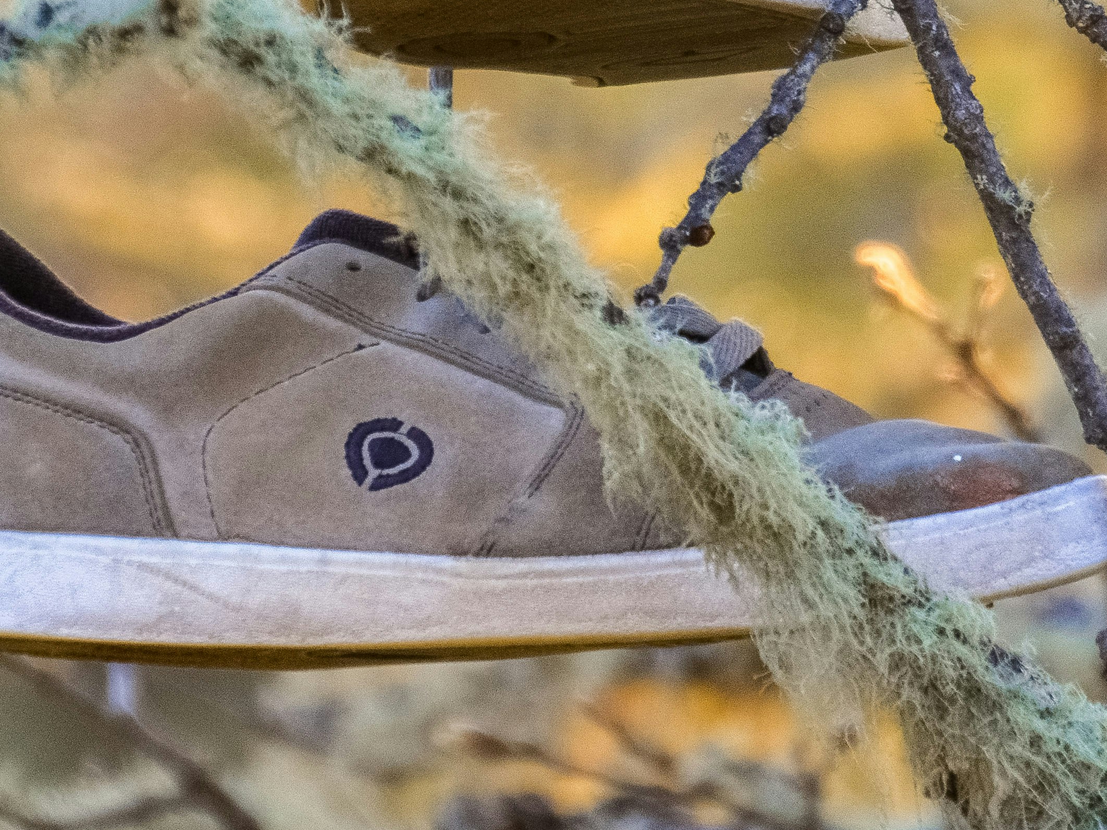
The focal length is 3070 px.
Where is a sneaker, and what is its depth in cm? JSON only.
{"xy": [337, 477], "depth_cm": 74.2}
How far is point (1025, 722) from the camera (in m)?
0.68
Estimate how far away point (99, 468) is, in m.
0.74
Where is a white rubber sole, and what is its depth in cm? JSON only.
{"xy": [390, 591], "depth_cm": 72.9}
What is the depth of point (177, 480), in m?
0.74
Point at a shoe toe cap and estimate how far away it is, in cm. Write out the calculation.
Position in the image: (935, 468)
Edge pixels: (812, 466), (1093, 471)
Size in the image = √((1093 − 812)² + (471 − 466)²) = 281 px
Real size ≈ 6.8 cm
Depth = focal length × real size / size in the image = 3070 × 6.8 / 281 = 74.3 cm
